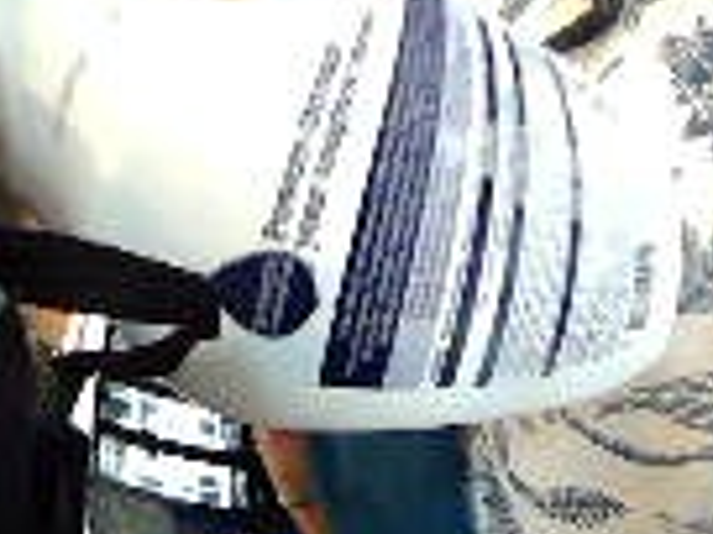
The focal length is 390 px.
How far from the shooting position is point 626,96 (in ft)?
0.408

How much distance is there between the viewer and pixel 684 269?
0.103 metres

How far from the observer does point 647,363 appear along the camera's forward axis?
4.47 inches

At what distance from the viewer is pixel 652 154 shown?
10.7 centimetres

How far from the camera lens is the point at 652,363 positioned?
0.114 meters
